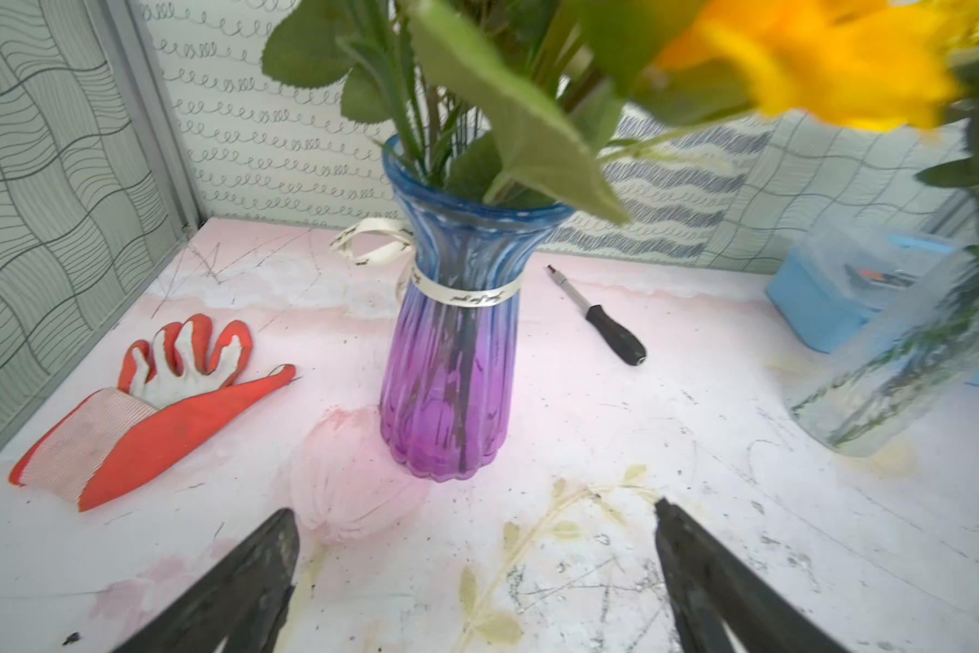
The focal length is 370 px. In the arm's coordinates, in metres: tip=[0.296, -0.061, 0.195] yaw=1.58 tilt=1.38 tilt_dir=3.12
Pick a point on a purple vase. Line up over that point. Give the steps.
Purple vase: pixel (448, 386)
Going straight down, the gripper lands: below the picture
Gap right in the picture ~ -0.008 m
Gap up in the picture ~ 0.109 m
Picture right, in the arm's axes = (cos(yaw), sin(yaw)) = (cos(1.58), sin(1.58)) = (-0.009, 1.000)
Picture up, in the arm's axes = (-sin(yaw), cos(yaw)) = (-1.000, -0.009)
Move = gap right * picture right + gap up * picture up = -0.008 * (-0.009, 1.000) + 0.109 * (-1.000, -0.009) = (-0.109, -0.009) m
Goal = tip + move = (0.296, -0.061) + (-0.109, -0.009) = (0.187, -0.070) m
Length of the move = sqrt((-0.109)**2 + (-0.009)**2) = 0.109 m
Lined up already (within 0.02 m)? 0.109 >= 0.02, so no
